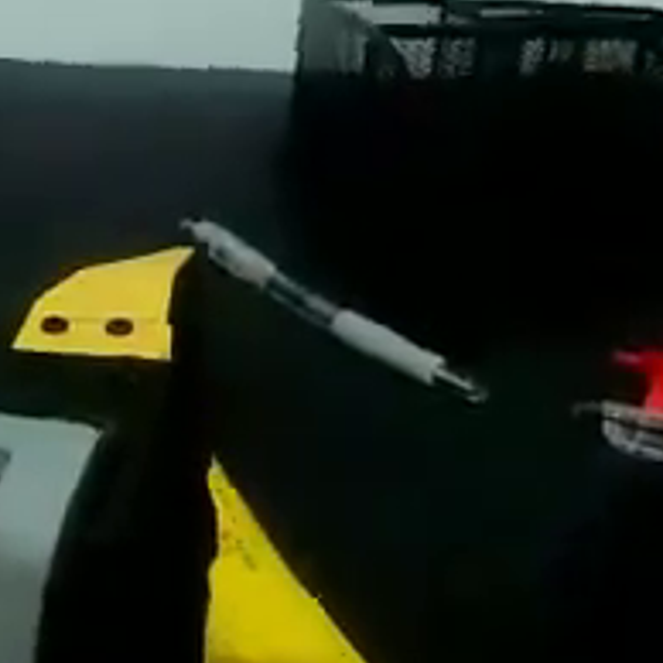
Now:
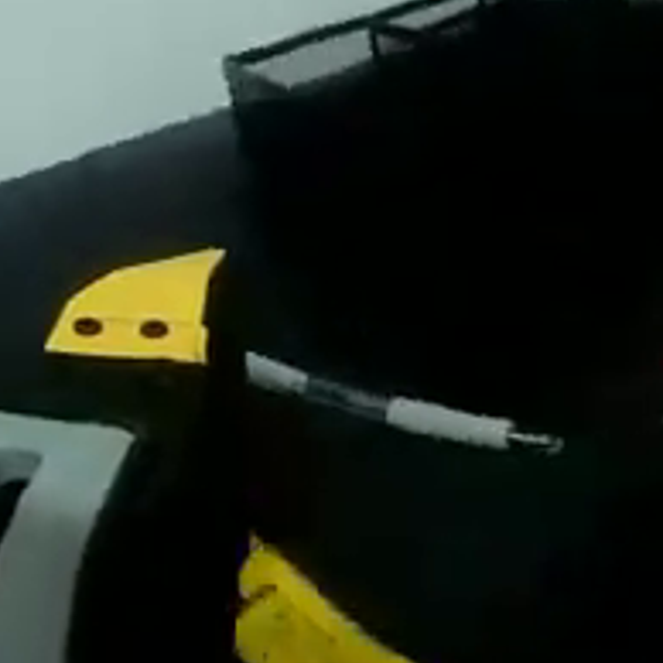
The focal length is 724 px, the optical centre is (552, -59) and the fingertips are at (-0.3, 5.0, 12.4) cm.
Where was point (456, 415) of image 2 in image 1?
[396, 340]
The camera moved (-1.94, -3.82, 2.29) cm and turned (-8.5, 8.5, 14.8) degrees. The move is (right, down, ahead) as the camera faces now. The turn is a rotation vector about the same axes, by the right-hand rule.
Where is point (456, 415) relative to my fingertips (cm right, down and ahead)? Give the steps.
In image 1: (396, 340)
Lens distortion: too large to triangulate
Depth by eye: about 18.6 cm
Right of the camera: about -2.9 cm
Down from the camera: about 14.5 cm
From the fingertips = (right, down, depth) - fingertips = (-2.9, 14.5, 18.6) - (-0.3, 5.0, 12.4) = (-2.6, 9.5, 6.2) cm
Would closing now pinch that exact spot? no
